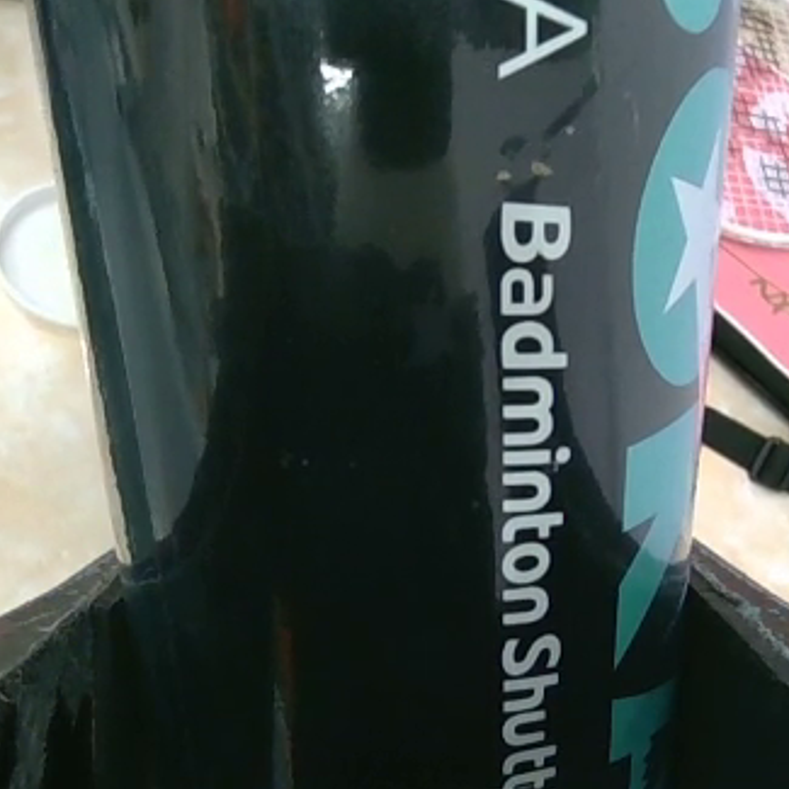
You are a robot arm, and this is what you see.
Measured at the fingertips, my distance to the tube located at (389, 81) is 9 cm.
